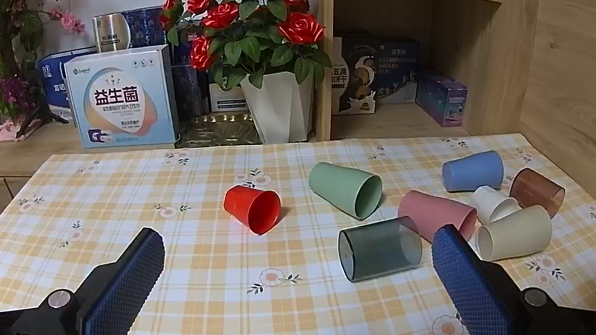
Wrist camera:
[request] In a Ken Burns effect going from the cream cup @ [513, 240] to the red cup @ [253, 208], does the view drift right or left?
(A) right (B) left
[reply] (B) left
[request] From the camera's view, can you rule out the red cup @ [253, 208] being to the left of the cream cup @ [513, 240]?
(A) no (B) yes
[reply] (A) no
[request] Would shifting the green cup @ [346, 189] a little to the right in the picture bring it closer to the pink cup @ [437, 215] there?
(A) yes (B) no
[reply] (A) yes
